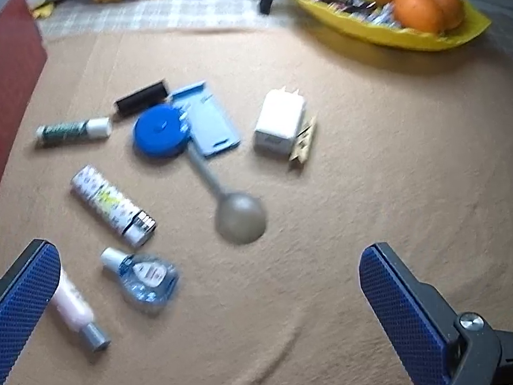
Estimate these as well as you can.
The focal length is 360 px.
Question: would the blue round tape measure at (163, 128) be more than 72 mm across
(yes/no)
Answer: No.

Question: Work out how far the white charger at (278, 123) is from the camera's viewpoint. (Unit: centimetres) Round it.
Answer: 29 cm.

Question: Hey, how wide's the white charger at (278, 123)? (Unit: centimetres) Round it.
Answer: 4 cm.

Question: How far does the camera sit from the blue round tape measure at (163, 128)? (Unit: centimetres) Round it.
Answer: 30 cm.

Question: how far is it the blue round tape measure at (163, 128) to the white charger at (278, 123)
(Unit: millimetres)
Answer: 96 mm.

